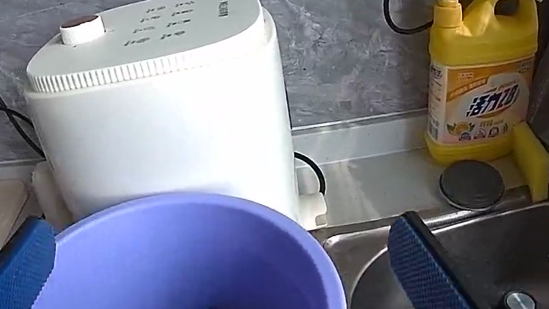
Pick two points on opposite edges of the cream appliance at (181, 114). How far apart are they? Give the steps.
Physical size ≈ 18.2 cm
Edges: (36, 128), (286, 104)
Apparent size = √((286 − 36)² + (128 − 104)²) = 251 px
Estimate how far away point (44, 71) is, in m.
0.27
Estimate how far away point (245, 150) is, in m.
0.28
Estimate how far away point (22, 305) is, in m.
0.09
